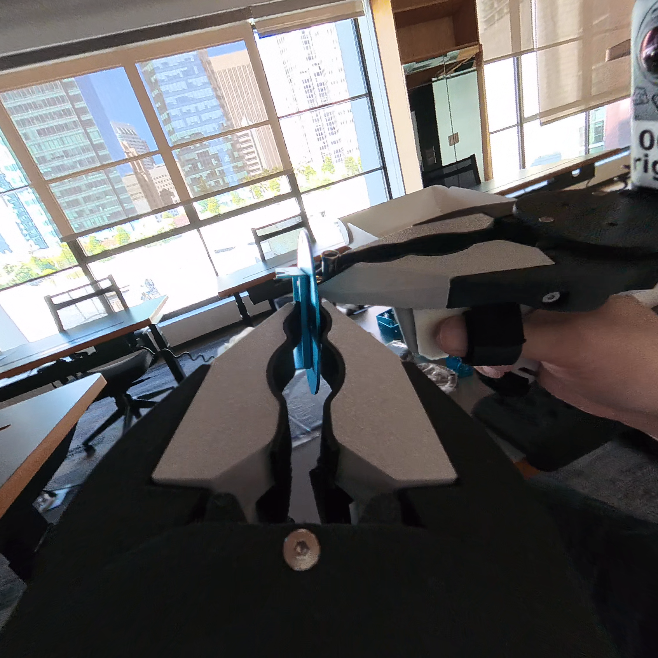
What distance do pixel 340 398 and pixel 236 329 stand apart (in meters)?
3.594

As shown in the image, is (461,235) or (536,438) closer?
(461,235)

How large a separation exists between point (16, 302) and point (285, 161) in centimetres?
326.0

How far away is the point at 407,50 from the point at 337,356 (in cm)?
455.2

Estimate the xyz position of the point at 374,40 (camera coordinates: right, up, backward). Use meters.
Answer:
(0.454, 2.999, -3.323)

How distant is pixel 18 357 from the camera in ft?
4.869

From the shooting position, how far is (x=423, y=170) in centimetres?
362.9

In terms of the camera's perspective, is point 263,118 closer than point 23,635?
No

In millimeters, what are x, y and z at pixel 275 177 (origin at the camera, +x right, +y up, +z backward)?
(-640, 1744, -3609)

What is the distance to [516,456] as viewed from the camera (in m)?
0.332

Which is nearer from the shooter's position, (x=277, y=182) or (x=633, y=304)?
(x=633, y=304)

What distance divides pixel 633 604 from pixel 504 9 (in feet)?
18.303

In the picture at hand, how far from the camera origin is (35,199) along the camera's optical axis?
9.527 ft

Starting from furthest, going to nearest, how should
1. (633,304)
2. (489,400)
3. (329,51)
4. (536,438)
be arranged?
(329,51), (489,400), (536,438), (633,304)

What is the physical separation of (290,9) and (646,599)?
4.297 meters

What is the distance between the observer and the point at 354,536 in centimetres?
5.2

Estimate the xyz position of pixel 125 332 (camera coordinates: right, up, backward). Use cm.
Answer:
(-96.4, -1.9, -141.6)

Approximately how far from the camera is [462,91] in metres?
3.487

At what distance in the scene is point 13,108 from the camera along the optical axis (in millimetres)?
2672

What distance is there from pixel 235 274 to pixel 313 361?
6.564 feet

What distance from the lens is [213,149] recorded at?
3.322 m

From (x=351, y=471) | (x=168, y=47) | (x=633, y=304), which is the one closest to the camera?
(x=351, y=471)

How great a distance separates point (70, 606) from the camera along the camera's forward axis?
0.138 feet
